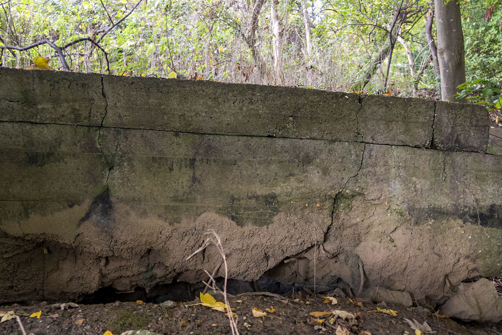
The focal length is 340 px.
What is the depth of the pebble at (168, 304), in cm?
215.2
